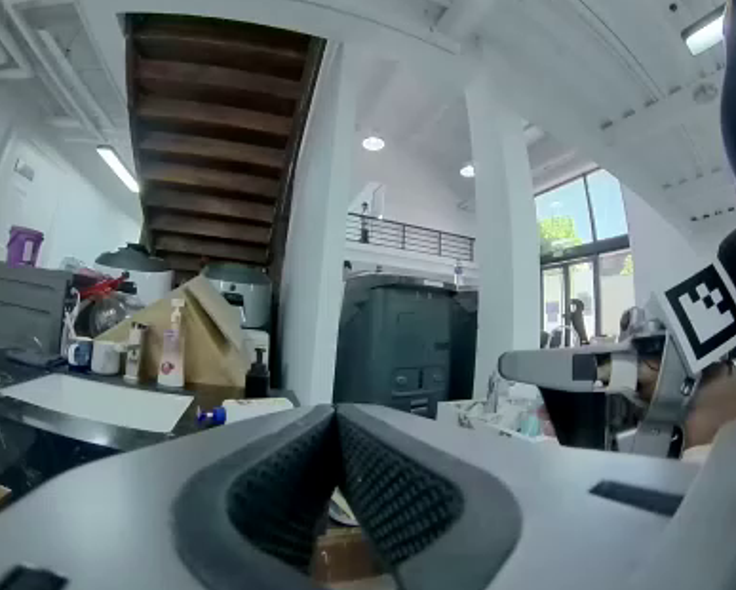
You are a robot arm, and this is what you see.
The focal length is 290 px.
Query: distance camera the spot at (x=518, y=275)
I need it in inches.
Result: 52.3
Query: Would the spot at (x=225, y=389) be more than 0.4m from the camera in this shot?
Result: yep
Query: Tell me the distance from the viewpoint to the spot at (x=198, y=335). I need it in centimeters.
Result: 78.4
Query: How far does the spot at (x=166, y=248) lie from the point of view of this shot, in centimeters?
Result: 234.0
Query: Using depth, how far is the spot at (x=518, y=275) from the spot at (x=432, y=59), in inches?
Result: 53.0
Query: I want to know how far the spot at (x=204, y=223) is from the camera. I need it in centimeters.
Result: 234.8
